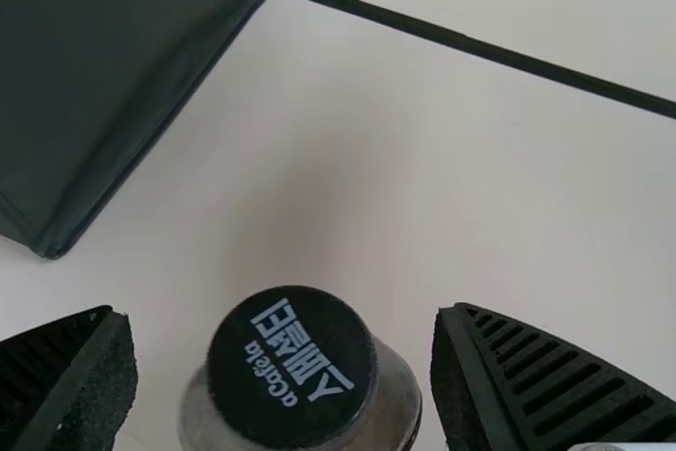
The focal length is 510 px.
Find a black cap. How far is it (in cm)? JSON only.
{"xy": [293, 354], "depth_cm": 11.2}
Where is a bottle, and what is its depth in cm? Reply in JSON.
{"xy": [298, 416], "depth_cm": 10.7}
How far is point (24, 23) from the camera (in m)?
0.23
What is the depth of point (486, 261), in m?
0.30
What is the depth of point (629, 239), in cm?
30.9
